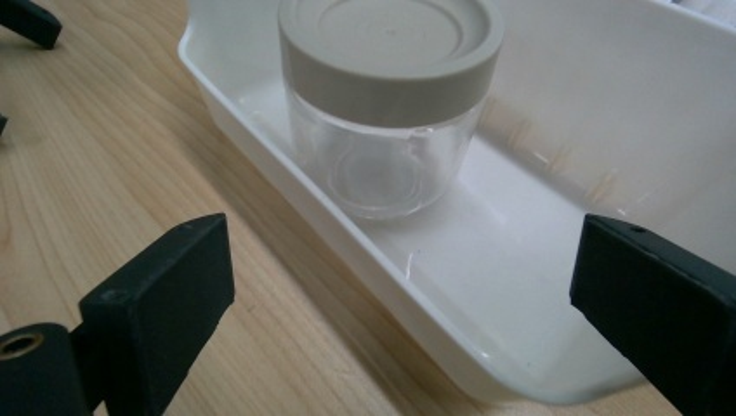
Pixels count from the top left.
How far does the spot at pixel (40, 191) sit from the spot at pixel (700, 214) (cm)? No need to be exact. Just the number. 31
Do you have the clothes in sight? no
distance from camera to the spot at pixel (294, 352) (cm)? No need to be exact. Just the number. 15
